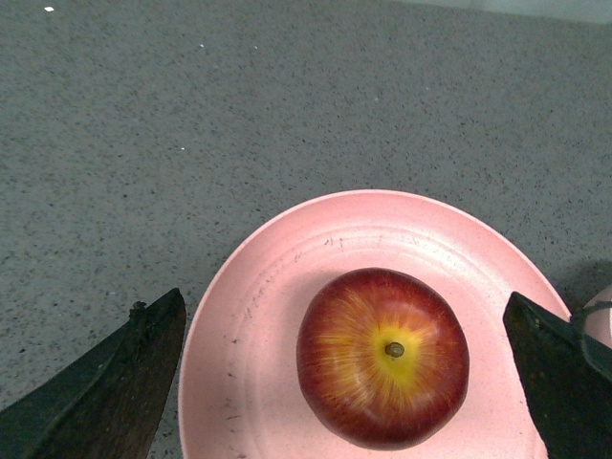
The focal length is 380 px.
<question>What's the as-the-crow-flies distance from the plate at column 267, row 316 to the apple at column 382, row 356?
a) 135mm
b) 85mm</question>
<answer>b)</answer>
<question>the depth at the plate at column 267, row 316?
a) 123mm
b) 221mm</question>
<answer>b)</answer>
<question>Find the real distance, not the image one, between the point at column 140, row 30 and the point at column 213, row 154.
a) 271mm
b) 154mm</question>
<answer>b)</answer>
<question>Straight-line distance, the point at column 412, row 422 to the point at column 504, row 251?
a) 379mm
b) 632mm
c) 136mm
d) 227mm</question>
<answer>c)</answer>
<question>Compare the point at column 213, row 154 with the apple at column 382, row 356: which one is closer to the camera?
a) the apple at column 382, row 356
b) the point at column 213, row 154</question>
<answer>a)</answer>
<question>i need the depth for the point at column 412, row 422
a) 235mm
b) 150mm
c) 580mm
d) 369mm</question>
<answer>b)</answer>
